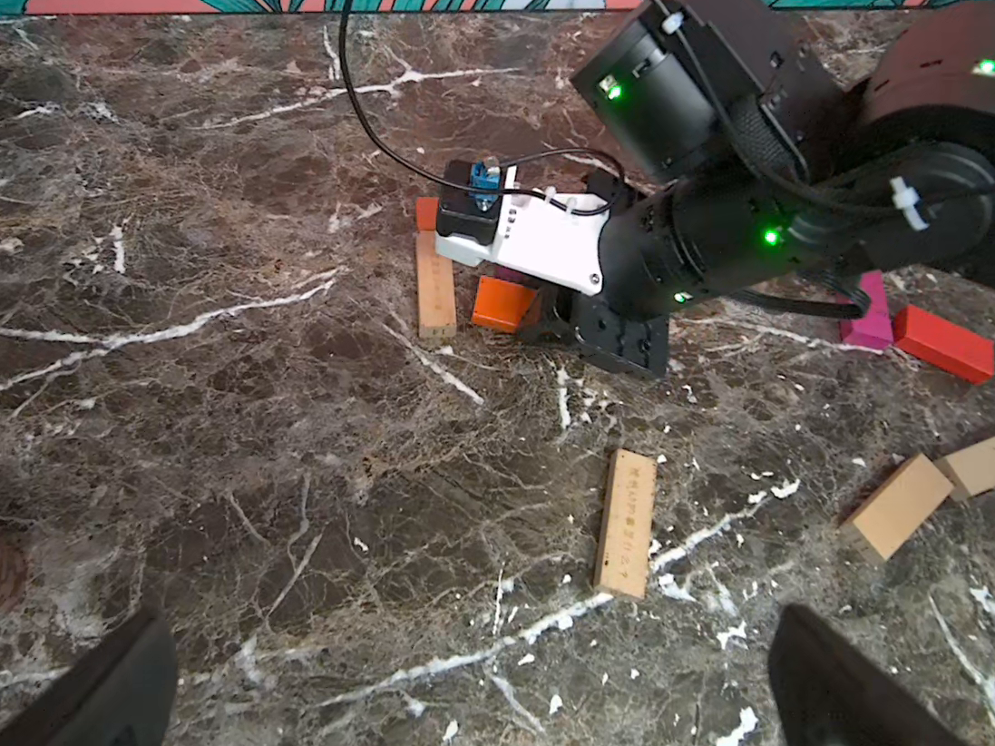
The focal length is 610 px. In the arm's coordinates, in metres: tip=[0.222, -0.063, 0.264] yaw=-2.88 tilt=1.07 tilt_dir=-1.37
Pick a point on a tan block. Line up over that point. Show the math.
Tan block: at (894, 511)
Where the gripper would land: (410, 707)
Gap right in the picture ≈ 0.286 m
Gap up in the picture ≈ 0.092 m
Picture right, in the arm's axes = (cos(yaw), sin(yaw)) = (cos(-2.88), sin(-2.88)) = (-0.966, -0.259)
Picture up, in the arm's axes = (-sin(yaw), cos(yaw)) = (0.259, -0.966)
Move = gap right × picture right + gap up × picture up = 0.286 × (-0.966, -0.259) + 0.092 × (0.259, -0.966) = (-0.252, -0.163) m
Target = tip + move = (0.222, -0.063) + (-0.252, -0.163) = (-0.030, -0.226) m
Distance to move = √((-0.252)² + (-0.163)²) = 0.300 m
Already lined up (within 0.02 m)? 0.300 ≥ 0.02, so no
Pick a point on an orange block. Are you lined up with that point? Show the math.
Orange block: at (502, 299)
Where the gripper would land: (410, 707)
Gap right in the picture ≈ 0.051 m
Gap up in the picture ≈ 0.219 m
Picture right, in the arm's axes = (cos(yaw), sin(yaw)) = (cos(-2.88), sin(-2.88)) = (-0.966, -0.259)
Picture up, in the arm's axes = (-sin(yaw), cos(yaw)) = (0.259, -0.966)
Move = gap right × picture right + gap up × picture up = 0.051 × (-0.966, -0.259) + 0.219 × (0.259, -0.966) = (0.007, -0.225) m
Target = tip + move = (0.222, -0.063) + (0.007, -0.225) = (0.229, -0.288) m
Distance to move = √(0.007² + (-0.225)²) = 0.225 m
Lined up (within 0.02 m)? 0.225 ≥ 0.02, so no
